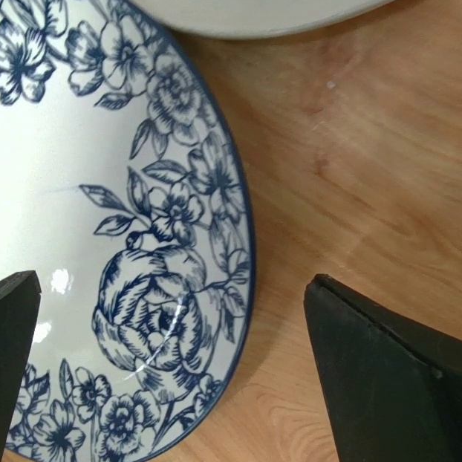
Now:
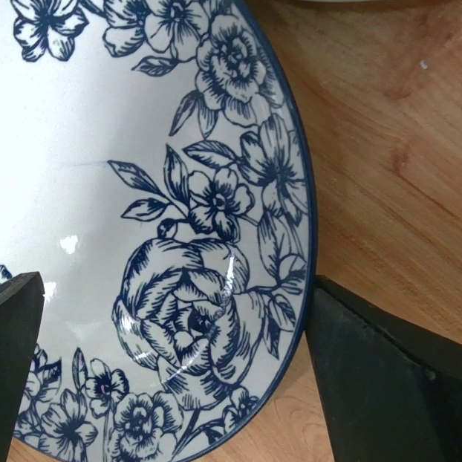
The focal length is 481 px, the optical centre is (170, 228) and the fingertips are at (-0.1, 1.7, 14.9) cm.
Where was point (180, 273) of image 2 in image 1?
[148, 279]
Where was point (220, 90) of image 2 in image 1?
[168, 117]
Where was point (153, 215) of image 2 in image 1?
[121, 230]
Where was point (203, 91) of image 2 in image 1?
[154, 119]
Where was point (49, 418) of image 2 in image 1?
[40, 428]
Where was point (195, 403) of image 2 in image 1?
[170, 396]
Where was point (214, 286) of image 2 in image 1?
[178, 287]
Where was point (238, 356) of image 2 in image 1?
[202, 347]
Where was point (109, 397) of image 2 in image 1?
[94, 402]
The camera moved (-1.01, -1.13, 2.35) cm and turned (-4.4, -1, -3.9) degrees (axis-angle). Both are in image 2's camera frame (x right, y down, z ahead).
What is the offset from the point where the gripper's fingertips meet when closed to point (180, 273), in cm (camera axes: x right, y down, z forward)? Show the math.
Match in image 1: (148, 279)
Lens distortion: small
Without the rotation = (148, 279) rotated by (4.4, 1, 3.9) degrees = (154, 241)
Disparity in y = 241 − 273 = -32 px
Pixels from centre = 241 − 228 = 13 px
Depth = (focal length × move down − pixels from centre × move ahead) ÷ disparity = (481 × (-1.13) − 13 × 2.35) ÷ (-32) = (-543.53 − 30.55) ÷ (-32) = -574.08 ÷ (-32) = 17.9 cm
Right of the camera = (x − centre x) × depth ÷ focal length = (180 − 170) × 17.9 ÷ 481 = 0.4 cm
Down from the camera = (y − centre y) × depth ÷ focal length = (273 − 228) × 17.9 ÷ 481 = 1.7 cm
Offset = (right, down, depth) − fingertips = (0.4, 1.7, 17.9) − (-0.1, 1.7, 14.9) = (0.5, 0.0, 3.0) cm
Is that point where the fingertips would close? no
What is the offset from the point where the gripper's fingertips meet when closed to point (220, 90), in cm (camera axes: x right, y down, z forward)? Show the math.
Match in image 1: (168, 117)
Lens distortion: small
Without the rotation = (168, 117) rotated by (4.4, 1, 3.9) degrees = (185, 78)
Disparity in x = 185 − 220 = -35 px
Pixels from centre = 185 − 170 = 15 px
Depth = (focal length × move right − pixels from centre × move ahead) ÷ disparity = (481 × (-1.01) − 15 × 2.35) ÷ (-35) = (-485.81 − 35.25) ÷ (-35) = -521.06 ÷ (-35) = 14.9 cm
Right of the camera = (x − centre x) × depth ÷ focal length = (220 − 170) × 14.9 ÷ 481 = 1.5 cm
Down from the camera = (y − centre y) × depth ÷ focal length = (90 − 228) × 14.9 ÷ 481 = -4.3 cm
Offset = (right, down, depth) − fingertips = (1.5, -4.3, 14.9) − (-0.1, 1.7, 14.9) = (1.6, -6.0, 0.0) cm
Is that point where the fingertips would close? no
